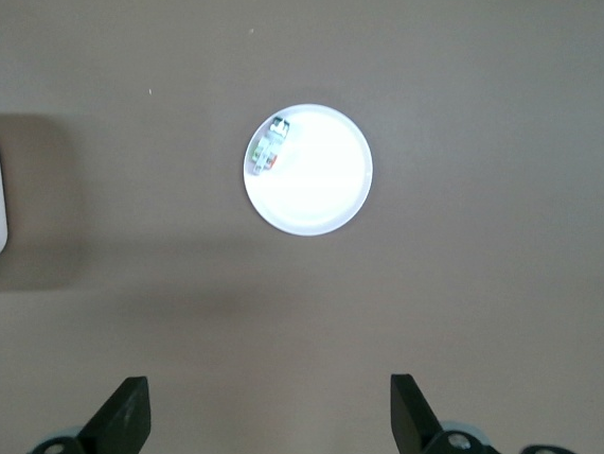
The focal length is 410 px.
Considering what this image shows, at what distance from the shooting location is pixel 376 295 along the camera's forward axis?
0.63 metres

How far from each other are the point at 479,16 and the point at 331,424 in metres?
0.66

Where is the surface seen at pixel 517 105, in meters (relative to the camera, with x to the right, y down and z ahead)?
(0.319, -0.179, 0.609)

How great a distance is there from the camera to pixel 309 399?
0.65m

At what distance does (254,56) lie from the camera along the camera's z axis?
23.00 inches

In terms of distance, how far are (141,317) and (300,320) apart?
0.24 metres

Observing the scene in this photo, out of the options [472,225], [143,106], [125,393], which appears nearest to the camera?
[125,393]

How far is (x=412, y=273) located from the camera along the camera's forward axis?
2.070ft

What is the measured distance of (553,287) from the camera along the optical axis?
2.113 ft

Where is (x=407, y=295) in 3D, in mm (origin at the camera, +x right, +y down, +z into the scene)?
(163, 106, 635)

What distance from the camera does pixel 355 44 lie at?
1.930ft

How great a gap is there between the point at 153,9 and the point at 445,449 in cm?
64.0

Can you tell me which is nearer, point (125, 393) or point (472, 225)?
point (125, 393)

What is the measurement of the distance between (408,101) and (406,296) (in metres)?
0.29

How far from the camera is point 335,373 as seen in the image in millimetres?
644

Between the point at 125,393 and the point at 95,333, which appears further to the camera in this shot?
the point at 95,333

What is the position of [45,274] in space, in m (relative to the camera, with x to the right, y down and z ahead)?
(-0.386, 0.071, 0.605)

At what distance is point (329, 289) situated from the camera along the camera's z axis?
62.8 centimetres

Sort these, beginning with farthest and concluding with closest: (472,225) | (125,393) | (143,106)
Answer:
1. (472,225)
2. (143,106)
3. (125,393)

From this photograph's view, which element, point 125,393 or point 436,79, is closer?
point 125,393

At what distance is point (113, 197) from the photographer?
23.54 inches

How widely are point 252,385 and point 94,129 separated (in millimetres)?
451

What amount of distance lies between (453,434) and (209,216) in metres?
0.54
